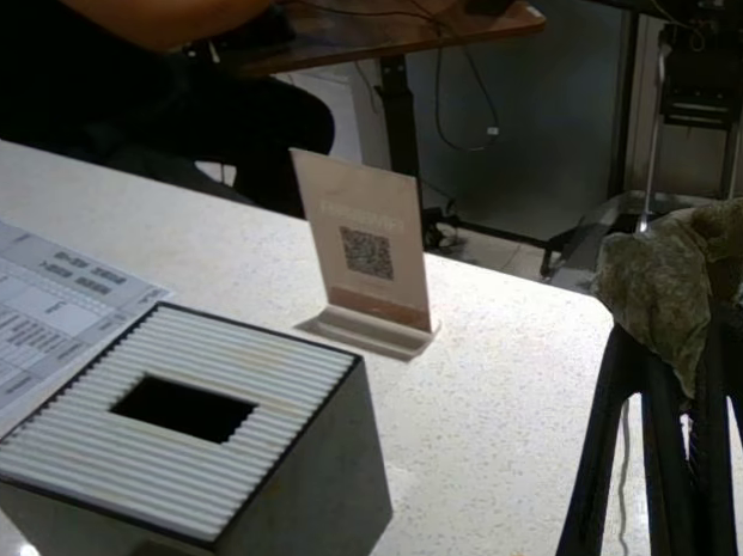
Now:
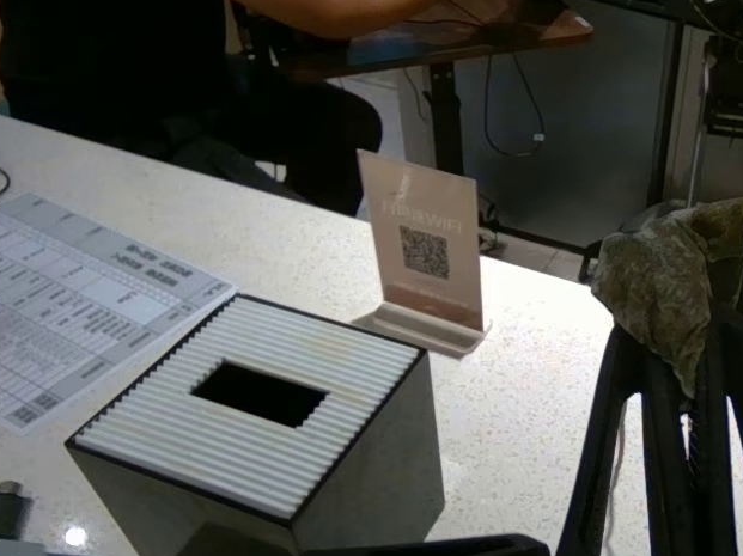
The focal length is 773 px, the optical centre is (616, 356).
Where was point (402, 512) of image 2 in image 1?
[345, 524]
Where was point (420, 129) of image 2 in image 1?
[374, 125]
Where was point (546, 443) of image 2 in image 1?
[497, 446]
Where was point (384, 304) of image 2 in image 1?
[329, 307]
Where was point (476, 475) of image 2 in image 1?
[426, 482]
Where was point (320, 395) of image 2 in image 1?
[248, 407]
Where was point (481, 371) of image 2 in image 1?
[430, 373]
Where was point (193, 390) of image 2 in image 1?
[112, 407]
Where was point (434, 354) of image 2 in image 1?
[378, 358]
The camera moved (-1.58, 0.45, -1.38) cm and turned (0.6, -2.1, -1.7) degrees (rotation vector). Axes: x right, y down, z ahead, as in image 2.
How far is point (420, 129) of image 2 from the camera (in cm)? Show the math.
Same point in image 1: (374, 125)
Lens distortion: small
With the camera's turn undone = (374, 125) rotated by (-0.6, 2.1, 1.7) degrees = (412, 130)
Disparity in x = 412 - 420 = -8 px, too small to triangulate
Depth by eye ≈ 171.7 cm
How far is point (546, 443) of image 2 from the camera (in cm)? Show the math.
Same point in image 1: (497, 446)
Lens distortion: small
With the camera's turn undone = (497, 446) rotated by (-0.6, 2.1, 1.7) degrees = (523, 451)
Disparity in x = 523 - 546 = -23 px
Pixels from centre = 523 - 616 = -93 px
Depth = (focal length × move right - pixels from centre × move ahead) / disparity = (773 × (-1.58) - (-93) × (-1.38)) / (-23) = (-1221.34 - 128.34) / (-23) = -1349.68 / (-23) = 58.7 cm
